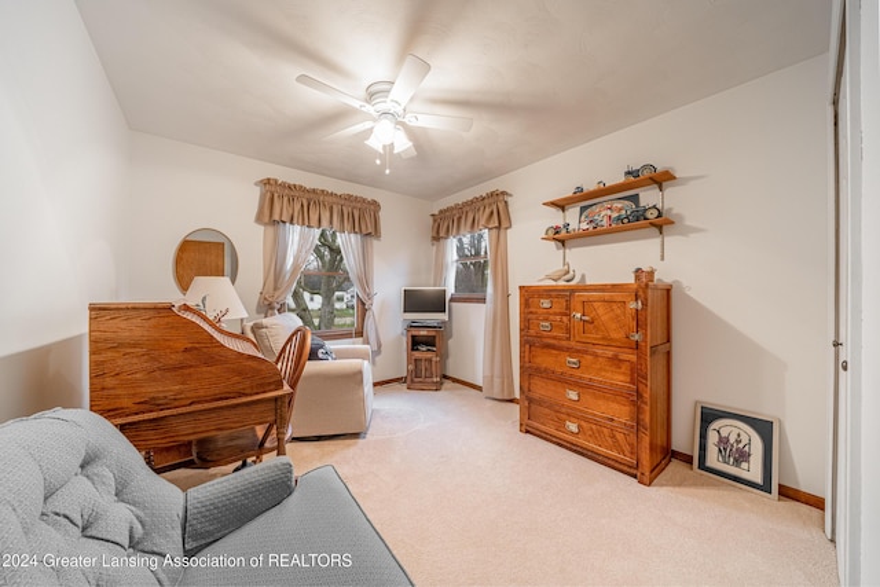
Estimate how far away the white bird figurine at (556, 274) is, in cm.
266.8
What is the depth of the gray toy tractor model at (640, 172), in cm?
238.5
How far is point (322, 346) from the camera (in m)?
2.725
